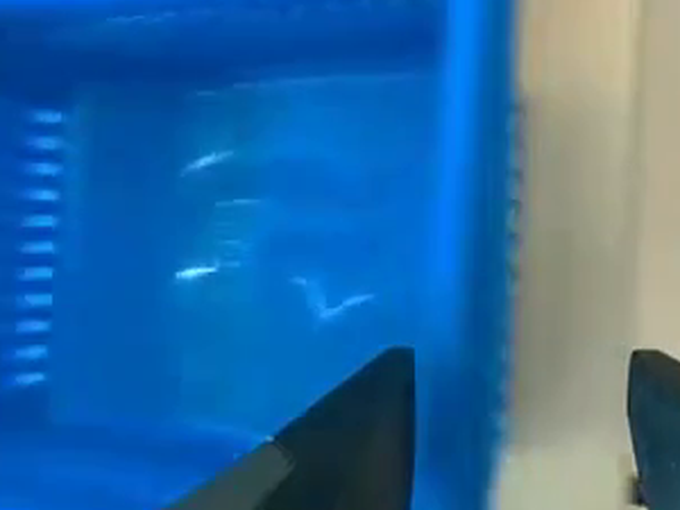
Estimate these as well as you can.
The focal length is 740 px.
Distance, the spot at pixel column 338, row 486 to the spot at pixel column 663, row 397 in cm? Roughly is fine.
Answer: The straight-line distance between the spot at pixel column 338, row 486 and the spot at pixel column 663, row 397 is 4 cm.
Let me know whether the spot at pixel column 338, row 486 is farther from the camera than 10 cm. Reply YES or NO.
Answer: NO
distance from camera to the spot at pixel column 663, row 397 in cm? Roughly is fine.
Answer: The camera sees the spot at pixel column 663, row 397 at a depth of 8 cm.
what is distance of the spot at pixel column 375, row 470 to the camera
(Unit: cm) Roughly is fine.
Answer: In camera coordinates, the spot at pixel column 375, row 470 has a depth of 8 cm.
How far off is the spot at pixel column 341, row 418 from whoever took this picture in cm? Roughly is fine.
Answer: The depth of the spot at pixel column 341, row 418 is 8 cm.
